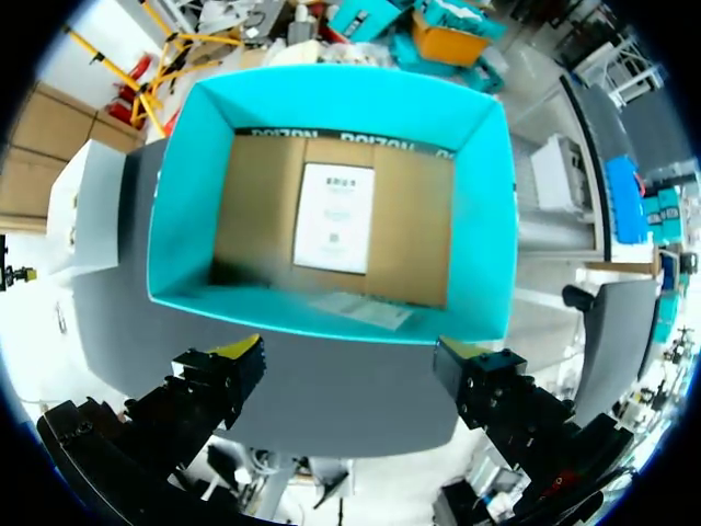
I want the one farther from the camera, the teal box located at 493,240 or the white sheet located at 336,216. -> white sheet
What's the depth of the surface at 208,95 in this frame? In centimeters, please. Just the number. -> 22.0
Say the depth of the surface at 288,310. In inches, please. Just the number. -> 9.5
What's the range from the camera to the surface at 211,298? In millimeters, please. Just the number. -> 240
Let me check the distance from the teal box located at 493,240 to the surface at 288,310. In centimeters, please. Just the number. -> 24.6
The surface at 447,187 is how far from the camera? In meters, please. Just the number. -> 0.341
